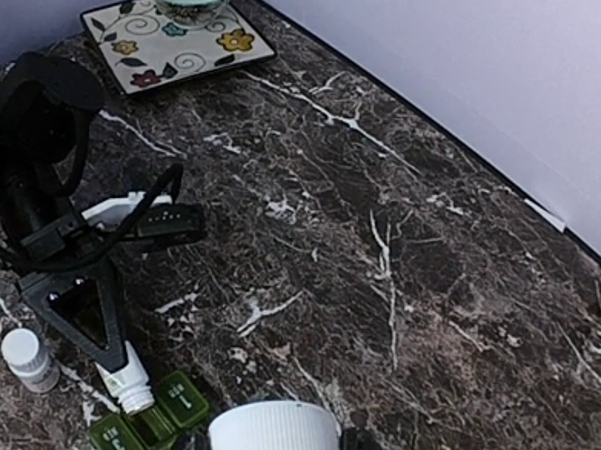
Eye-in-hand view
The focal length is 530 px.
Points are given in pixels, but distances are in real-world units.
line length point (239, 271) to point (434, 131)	0.315 m
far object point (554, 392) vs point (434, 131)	Point (434, 131)
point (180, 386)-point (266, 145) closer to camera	Point (180, 386)
